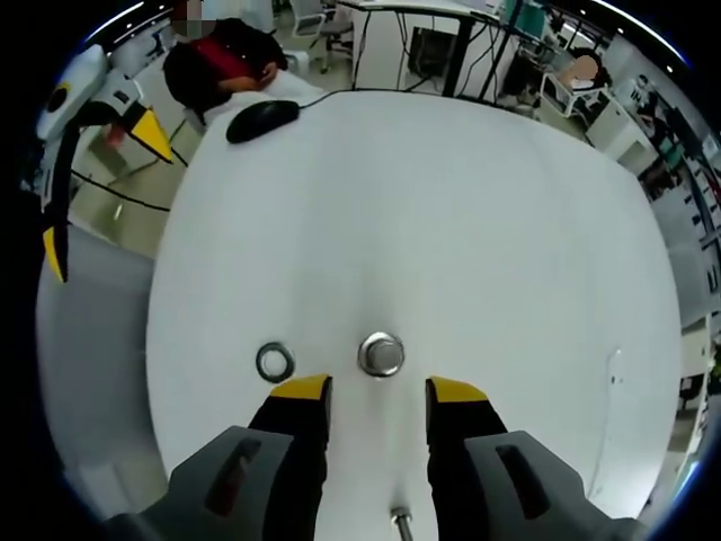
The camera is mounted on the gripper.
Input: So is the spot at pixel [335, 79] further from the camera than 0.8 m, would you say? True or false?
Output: True.
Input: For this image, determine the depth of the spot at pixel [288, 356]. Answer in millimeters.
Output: 181 mm.
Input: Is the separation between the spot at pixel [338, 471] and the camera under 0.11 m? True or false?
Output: False.
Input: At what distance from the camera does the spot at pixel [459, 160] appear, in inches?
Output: 10.1 in.
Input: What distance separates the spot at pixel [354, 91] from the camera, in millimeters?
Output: 303 mm.
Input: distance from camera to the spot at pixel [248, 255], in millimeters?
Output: 208 mm.
